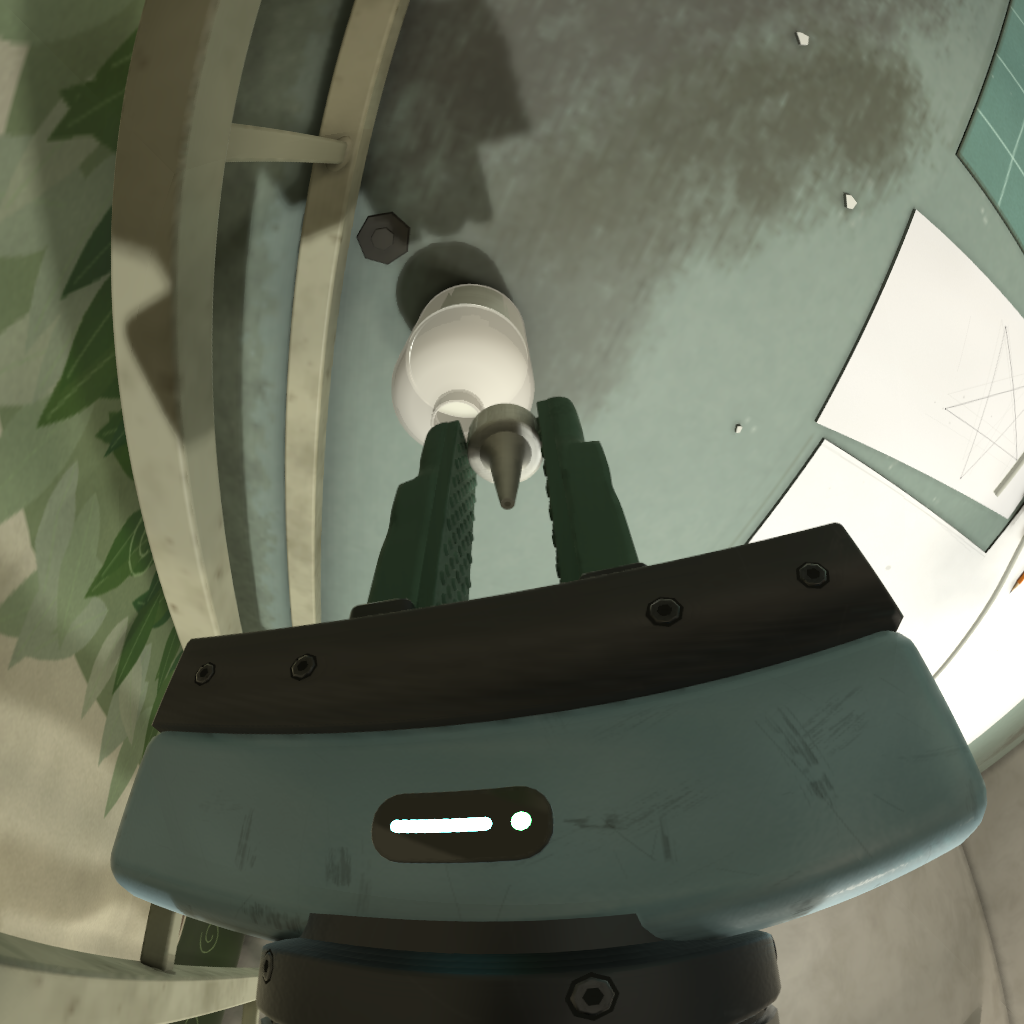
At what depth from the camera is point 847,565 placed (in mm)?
56

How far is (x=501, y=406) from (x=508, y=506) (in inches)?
1.38

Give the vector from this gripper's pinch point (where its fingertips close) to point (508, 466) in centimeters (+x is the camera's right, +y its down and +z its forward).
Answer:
(0.1, 1.1, -2.0)

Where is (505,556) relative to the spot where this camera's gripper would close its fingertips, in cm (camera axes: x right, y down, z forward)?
(-0.2, 5.3, 18.8)

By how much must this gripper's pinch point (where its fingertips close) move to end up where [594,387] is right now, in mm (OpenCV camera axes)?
(47, -45, 114)

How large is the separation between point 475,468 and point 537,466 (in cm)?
1.8

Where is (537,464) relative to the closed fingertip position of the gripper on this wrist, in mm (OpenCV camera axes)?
(10, 9, -5)

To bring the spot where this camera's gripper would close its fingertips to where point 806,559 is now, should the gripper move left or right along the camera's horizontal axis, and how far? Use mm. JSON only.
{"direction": "right", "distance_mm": 41}

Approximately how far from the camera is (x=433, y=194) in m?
0.200

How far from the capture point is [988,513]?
1.092 ft

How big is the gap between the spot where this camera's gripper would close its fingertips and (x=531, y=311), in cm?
11.8

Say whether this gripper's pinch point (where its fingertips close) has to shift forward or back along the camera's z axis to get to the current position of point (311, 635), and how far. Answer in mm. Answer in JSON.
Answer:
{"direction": "back", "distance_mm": 81}

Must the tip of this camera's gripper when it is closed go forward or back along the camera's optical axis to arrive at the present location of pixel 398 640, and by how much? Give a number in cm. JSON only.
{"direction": "back", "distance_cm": 8.5}

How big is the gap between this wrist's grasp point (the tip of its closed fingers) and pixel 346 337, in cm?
14.3

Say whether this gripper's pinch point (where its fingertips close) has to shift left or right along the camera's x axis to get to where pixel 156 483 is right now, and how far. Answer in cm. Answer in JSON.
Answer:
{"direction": "left", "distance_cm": 8.9}

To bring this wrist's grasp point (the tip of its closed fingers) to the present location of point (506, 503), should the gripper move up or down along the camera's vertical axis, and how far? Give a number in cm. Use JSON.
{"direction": "down", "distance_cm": 2.0}

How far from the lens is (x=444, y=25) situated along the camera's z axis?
0.147 metres

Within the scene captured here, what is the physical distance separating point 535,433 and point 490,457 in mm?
14

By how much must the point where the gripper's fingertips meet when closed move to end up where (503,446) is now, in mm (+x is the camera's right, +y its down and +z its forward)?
(0, 4, -14)

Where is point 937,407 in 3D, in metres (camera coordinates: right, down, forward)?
(0.308, -0.076, 0.264)
